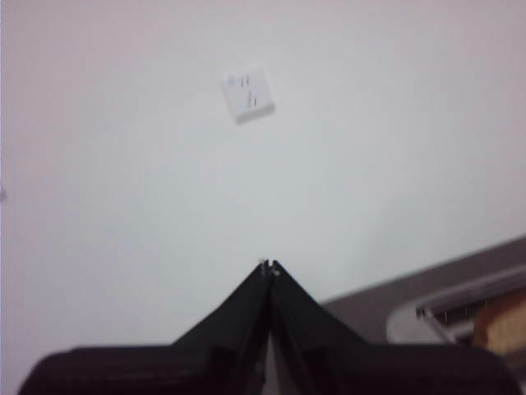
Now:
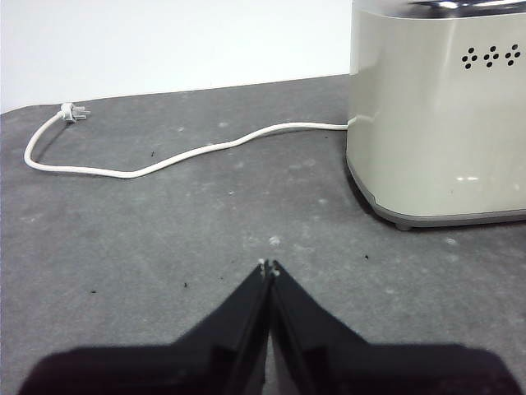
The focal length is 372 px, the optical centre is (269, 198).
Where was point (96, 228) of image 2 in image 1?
out of view
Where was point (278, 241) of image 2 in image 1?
out of view
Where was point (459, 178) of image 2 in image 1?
out of view
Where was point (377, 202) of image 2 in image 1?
out of view
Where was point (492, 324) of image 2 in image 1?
out of view
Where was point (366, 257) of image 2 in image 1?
out of view
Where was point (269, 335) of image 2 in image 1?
on the gripper
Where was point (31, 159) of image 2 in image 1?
out of view
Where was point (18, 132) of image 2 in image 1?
out of view
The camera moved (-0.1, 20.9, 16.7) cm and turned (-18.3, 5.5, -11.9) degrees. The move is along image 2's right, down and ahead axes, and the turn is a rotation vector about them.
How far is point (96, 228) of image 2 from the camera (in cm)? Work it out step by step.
Match in image 1: out of view, so can't triangulate
Depth ≈ 37.1 cm
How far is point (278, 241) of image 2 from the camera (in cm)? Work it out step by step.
Match in image 1: out of view, so can't triangulate
Depth ≈ 33.1 cm
